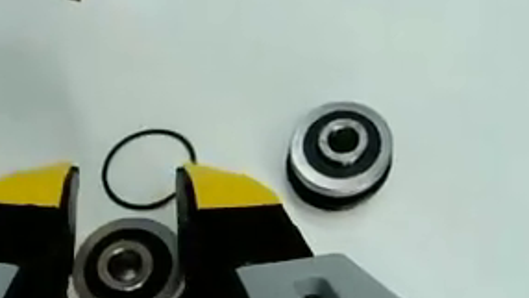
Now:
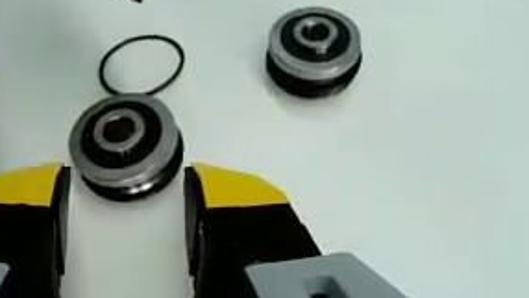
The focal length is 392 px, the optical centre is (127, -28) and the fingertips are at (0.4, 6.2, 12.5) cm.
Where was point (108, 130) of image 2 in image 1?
[113, 264]
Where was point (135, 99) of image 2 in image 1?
[141, 222]
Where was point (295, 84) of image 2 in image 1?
[318, 198]
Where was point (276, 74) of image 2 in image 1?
[297, 186]
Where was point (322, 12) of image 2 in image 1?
[350, 109]
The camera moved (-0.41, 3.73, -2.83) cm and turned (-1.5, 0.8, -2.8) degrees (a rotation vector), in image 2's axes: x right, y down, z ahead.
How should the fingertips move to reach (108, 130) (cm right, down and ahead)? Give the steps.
Same point in image 1: (113, 264)
Lens distortion: too large to triangulate
Depth: about 13.8 cm
Right of the camera: about -0.7 cm
Down from the camera: about 5.9 cm
Offset = (right, down, depth) - fingertips = (-0.7, 5.9, 13.8) - (0.4, 6.2, 12.5) = (-1.1, -0.3, 1.3) cm
Between the fingers? maybe
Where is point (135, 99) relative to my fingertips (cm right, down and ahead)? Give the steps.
Same point in image 1: (141, 222)
Lens distortion: too large to triangulate
Depth: about 15.1 cm
Right of the camera: about 0.3 cm
Down from the camera: about 5.1 cm
Offset = (right, down, depth) - fingertips = (0.3, 5.1, 15.1) - (0.4, 6.2, 12.5) = (-0.1, -1.1, 2.6) cm
Between the fingers? no
